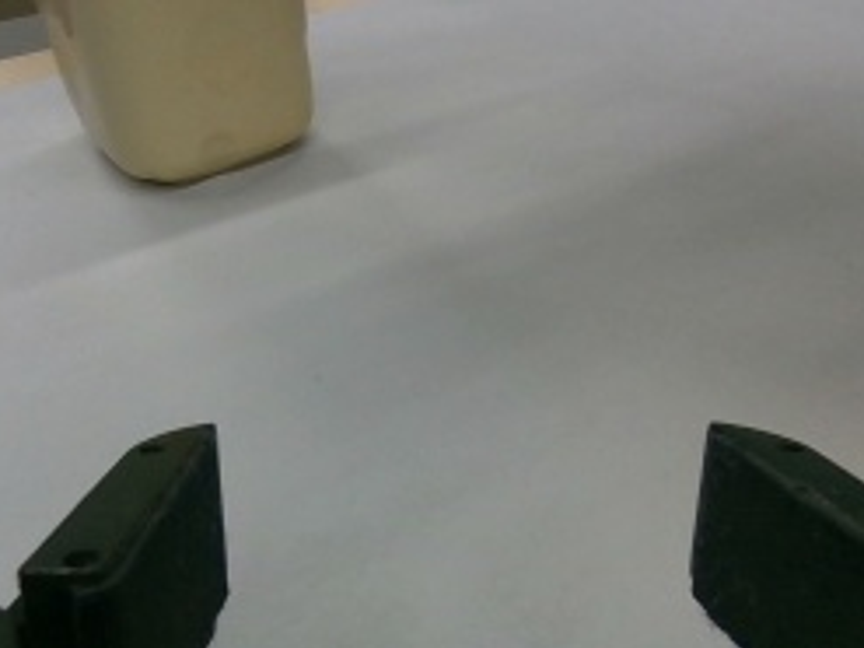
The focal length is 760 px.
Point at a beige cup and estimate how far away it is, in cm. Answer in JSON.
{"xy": [183, 71], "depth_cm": 26.1}
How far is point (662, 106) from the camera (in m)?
0.339
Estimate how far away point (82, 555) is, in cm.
7.0
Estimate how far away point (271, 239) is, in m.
0.271
